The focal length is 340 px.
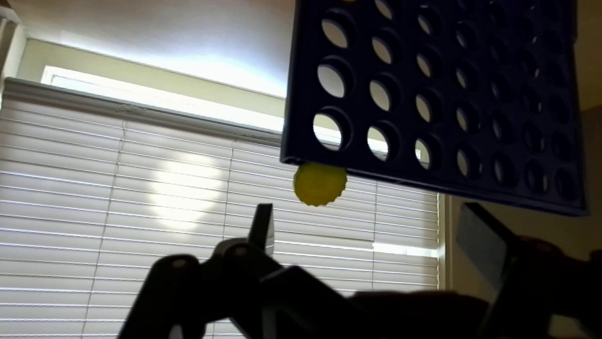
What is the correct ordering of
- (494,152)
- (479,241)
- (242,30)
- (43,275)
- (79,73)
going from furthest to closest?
1. (79,73)
2. (43,275)
3. (242,30)
4. (494,152)
5. (479,241)

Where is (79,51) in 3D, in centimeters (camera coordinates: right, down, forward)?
(-41.0, -22.1, 63.4)

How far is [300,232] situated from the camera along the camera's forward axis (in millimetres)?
692

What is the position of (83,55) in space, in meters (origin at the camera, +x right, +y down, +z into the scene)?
(-0.403, -0.213, 0.633)

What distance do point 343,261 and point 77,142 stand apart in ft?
1.753

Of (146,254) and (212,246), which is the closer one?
(146,254)

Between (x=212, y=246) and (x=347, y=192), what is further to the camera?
(x=347, y=192)

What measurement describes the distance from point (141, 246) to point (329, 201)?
0.487 meters

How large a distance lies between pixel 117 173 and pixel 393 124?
0.527m

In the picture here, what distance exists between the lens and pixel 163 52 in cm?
56.3

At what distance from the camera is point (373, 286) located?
73.4 centimetres

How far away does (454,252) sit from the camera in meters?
0.783

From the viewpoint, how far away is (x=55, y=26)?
0.511 m

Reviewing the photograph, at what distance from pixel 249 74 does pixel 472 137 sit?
45.2 centimetres

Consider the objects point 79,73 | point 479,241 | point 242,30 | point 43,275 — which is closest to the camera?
point 479,241

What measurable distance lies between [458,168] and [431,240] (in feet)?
2.090

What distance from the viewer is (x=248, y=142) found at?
67.7cm

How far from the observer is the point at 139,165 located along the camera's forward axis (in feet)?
1.968

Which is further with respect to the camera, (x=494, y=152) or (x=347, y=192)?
(x=347, y=192)

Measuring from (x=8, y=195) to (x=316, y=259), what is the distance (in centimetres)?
52.4

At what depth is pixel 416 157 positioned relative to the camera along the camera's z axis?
0.215 m

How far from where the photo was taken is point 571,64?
30.3 cm

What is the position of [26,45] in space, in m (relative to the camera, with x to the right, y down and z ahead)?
(-0.485, -0.221, 0.605)
